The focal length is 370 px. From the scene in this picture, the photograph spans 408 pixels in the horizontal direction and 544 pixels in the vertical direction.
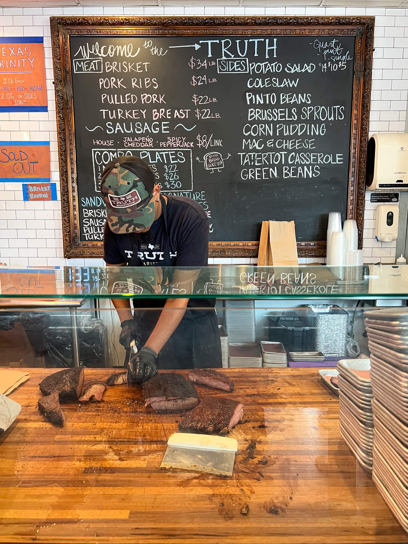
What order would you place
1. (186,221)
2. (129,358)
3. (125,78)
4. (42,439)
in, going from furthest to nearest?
1. (125,78)
2. (186,221)
3. (129,358)
4. (42,439)

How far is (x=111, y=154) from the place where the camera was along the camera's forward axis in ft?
11.4

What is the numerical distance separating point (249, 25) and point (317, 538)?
12.2ft

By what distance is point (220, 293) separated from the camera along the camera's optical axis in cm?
103

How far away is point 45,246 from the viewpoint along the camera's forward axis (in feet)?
11.9

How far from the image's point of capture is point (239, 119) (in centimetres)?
346

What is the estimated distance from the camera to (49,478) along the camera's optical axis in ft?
3.08

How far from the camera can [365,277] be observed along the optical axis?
48.1 inches

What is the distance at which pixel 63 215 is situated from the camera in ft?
11.5

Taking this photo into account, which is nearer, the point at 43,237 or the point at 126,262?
the point at 126,262

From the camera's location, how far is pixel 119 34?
3295 millimetres

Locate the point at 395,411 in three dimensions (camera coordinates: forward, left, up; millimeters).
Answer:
(837, -433, -316)

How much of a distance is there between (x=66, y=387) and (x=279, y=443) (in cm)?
67

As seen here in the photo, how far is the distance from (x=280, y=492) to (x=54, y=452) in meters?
0.60

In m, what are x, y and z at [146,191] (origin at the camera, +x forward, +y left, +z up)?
(1.64, 0.25, 0.36)

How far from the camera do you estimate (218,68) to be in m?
3.37

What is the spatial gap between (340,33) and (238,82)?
1.00 metres

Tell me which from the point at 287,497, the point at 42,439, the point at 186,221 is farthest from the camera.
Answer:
the point at 186,221

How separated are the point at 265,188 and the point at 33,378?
2.83m

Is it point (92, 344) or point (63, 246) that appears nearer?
point (92, 344)

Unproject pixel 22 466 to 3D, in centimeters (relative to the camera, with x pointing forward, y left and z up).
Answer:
(98, 48, -51)

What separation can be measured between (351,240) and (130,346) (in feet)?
9.08
